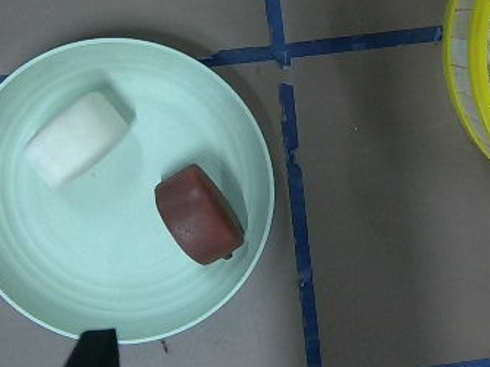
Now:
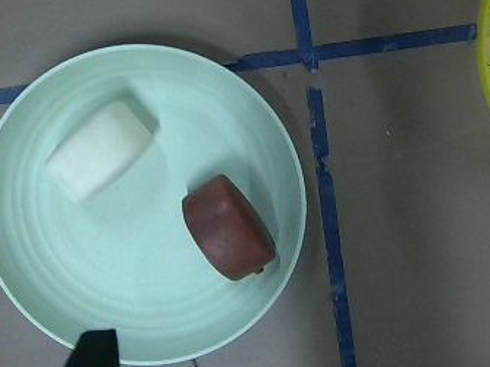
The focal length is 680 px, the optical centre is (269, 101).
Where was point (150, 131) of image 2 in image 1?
[126, 121]
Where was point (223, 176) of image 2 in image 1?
[195, 166]
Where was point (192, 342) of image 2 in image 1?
[161, 324]
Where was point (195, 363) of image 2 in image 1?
[163, 343]
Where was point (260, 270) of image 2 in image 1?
[229, 256]
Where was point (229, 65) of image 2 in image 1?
[205, 60]
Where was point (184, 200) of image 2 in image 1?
[157, 187]
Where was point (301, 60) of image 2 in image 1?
[274, 57]
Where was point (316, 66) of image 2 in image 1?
[288, 63]
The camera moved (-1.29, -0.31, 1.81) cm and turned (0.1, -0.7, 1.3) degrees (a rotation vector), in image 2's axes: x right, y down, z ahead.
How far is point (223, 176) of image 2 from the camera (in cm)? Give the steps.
In image 1: (195, 166)
Lens distortion: small
With the camera's turn undone = (195, 166) rotated by (-0.1, 0.7, -1.3) degrees = (205, 169)
Disparity in x = 205 - 223 = -18 px
Pixels from centre = 205 - 269 = -64 px
Depth = (focal length * move right - pixels from centre * move ahead) / disparity = (680 * (-1.29) - (-64) * 1.81) / (-18) = (-877.2 - (-115.84)) / (-18) = -761.36 / (-18) = 42.3 cm
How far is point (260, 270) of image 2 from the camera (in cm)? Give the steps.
In image 1: (229, 256)
Lens distortion: small
With the camera's turn undone = (229, 256) rotated by (-0.1, 0.7, -1.3) degrees = (241, 258)
Disparity in x = 241 - 260 = -19 px
Pixels from centre = 241 - 269 = -28 px
Depth = (focal length * move right - pixels from centre * move ahead) / disparity = (680 * (-1.29) - (-28) * 1.81) / (-19) = (-877.2 - (-50.68)) / (-19) = -826.52 / (-19) = 43.5 cm
